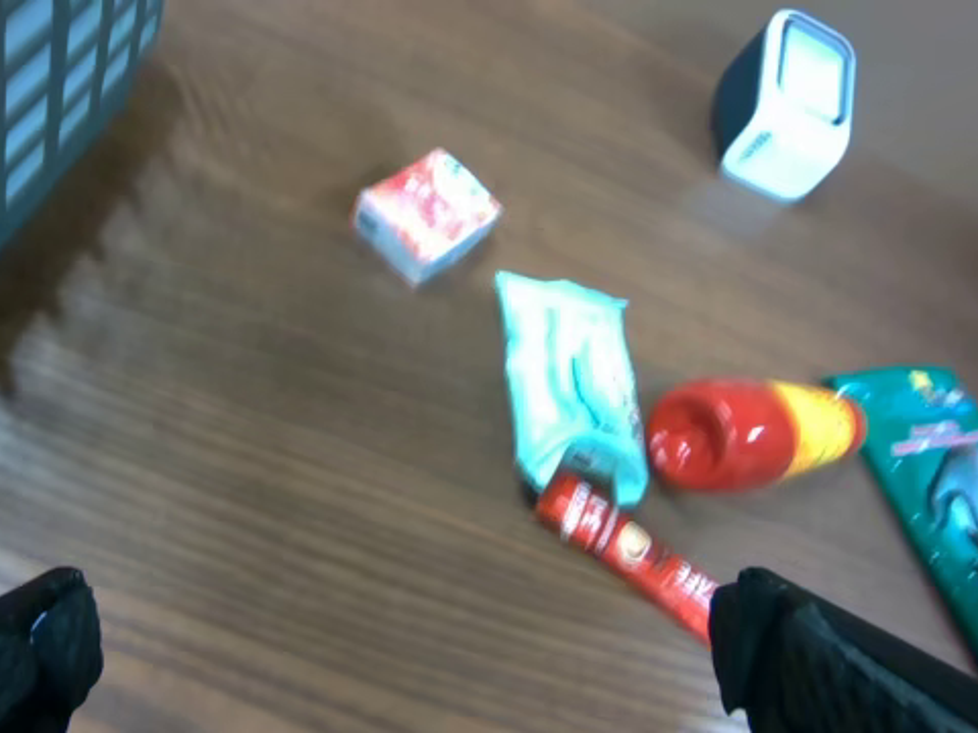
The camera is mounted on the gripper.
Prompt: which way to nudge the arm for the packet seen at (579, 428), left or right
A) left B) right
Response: B

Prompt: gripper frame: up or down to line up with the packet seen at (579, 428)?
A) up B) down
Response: B

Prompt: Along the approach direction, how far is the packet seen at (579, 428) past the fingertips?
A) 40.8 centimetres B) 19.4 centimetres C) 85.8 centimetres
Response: B

